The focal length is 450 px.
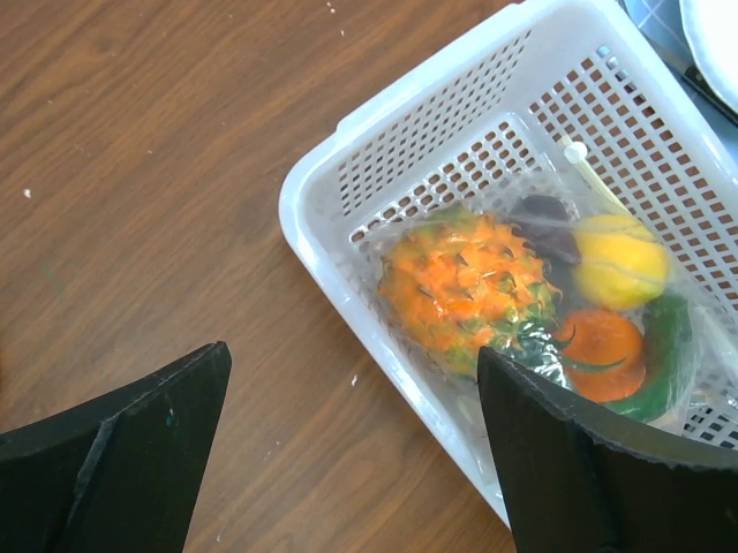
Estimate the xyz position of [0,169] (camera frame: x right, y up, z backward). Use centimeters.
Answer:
(-26.7, 7.8, -31.6)

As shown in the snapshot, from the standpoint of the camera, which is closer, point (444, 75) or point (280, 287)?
point (444, 75)

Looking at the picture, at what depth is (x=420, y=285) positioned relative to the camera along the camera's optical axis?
0.875ft

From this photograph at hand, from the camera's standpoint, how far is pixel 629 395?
0.297 m

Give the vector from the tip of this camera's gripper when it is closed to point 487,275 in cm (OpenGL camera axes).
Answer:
(7.2, 2.7, -10.9)

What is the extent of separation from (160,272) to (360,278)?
0.148m

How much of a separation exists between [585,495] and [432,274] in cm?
19.3

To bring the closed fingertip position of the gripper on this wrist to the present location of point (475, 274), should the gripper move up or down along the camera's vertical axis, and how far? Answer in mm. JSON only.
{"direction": "up", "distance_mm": 28}

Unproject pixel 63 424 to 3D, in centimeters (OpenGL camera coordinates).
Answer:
(-5.7, -2.6, -8.1)

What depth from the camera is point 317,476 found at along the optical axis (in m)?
0.342

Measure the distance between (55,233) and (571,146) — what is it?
0.403 metres

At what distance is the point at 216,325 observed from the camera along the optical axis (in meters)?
0.336

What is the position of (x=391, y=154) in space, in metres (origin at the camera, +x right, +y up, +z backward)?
(0.010, 0.084, -0.303)

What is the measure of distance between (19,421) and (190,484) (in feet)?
0.915

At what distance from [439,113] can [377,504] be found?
29.3cm

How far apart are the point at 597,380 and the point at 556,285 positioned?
7.1 centimetres

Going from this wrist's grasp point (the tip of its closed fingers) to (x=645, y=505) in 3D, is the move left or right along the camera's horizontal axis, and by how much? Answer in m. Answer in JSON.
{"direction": "right", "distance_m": 0.044}

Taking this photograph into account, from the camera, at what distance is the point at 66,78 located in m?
0.327

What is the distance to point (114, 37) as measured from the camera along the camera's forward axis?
1.099 ft

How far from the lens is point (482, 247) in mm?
264

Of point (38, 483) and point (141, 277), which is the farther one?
point (141, 277)

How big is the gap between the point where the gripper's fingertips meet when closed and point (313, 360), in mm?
206

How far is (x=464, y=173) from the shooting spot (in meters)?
0.371

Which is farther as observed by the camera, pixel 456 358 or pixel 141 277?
pixel 141 277

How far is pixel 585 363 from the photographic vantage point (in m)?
0.302

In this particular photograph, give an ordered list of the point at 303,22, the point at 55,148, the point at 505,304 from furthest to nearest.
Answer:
the point at 303,22
the point at 55,148
the point at 505,304

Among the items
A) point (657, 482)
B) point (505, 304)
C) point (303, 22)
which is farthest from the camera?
point (303, 22)
